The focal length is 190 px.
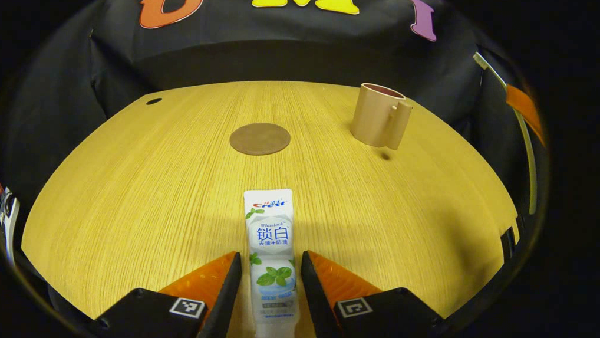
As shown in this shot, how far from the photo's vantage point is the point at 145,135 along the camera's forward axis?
0.862 feet

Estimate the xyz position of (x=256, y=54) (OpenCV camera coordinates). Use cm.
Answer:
(-12.0, -41.1, 47.8)

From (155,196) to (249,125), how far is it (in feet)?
0.648

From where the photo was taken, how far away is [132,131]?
10.85 inches

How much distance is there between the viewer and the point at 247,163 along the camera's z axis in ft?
0.764

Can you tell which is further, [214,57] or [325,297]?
[214,57]

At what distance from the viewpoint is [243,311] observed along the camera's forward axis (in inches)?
3.99

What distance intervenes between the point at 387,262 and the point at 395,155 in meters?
0.203

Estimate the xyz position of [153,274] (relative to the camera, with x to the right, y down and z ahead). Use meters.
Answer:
(-0.126, 0.105, 0.102)

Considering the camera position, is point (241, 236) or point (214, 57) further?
point (214, 57)

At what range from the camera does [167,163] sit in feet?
0.701

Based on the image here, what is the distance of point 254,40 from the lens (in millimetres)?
440

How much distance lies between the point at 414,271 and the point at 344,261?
84mm

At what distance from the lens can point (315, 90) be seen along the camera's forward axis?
0.505m

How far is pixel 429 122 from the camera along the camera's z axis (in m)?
0.454

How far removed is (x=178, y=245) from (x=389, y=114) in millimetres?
322

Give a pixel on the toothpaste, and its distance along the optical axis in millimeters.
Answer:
(272, 264), 119 millimeters

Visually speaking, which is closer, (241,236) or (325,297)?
(325,297)
